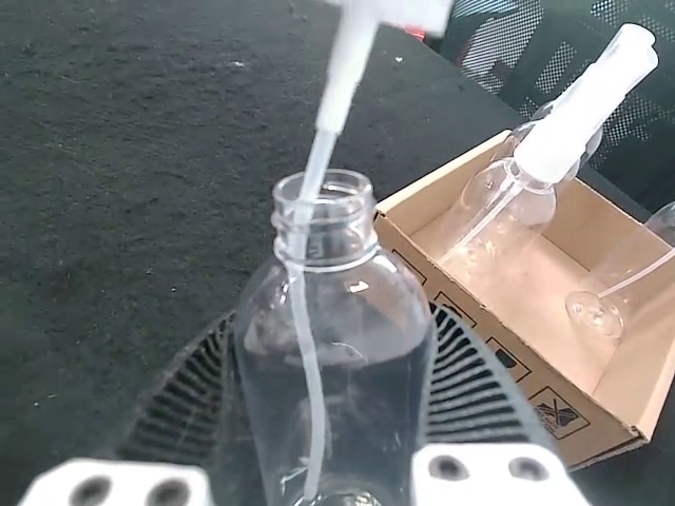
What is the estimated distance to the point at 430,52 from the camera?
0.507 meters

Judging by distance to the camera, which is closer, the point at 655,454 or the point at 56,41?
the point at 655,454

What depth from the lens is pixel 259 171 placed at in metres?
0.318

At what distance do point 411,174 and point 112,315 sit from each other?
9.12 inches

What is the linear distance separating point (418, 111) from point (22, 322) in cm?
33.9

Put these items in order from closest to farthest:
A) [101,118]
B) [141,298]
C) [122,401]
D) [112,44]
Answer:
[122,401] → [141,298] → [101,118] → [112,44]

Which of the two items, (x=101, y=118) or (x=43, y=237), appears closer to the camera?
(x=43, y=237)

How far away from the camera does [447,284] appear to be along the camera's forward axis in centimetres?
23.3

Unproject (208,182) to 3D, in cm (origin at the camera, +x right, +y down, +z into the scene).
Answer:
(-7.7, -4.1, 29.9)

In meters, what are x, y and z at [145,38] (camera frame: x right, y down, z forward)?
(-0.148, -0.166, 0.381)

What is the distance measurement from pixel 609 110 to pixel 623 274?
154 millimetres

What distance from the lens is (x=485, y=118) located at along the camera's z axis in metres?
0.451

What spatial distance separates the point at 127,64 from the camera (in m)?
0.352

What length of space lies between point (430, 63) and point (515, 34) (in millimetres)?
244

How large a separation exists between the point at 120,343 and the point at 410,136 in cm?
27.7

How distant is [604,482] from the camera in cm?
24.0

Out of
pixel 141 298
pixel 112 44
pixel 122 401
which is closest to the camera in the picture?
pixel 122 401

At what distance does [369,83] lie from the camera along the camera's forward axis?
43.3 centimetres

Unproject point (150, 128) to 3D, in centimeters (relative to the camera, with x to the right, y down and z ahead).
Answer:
(-12.0, -7.9, 31.6)

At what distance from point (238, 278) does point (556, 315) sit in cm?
20.1

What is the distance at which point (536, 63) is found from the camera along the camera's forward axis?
2.146 feet

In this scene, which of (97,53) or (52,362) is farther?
(97,53)

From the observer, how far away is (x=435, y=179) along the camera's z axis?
278mm
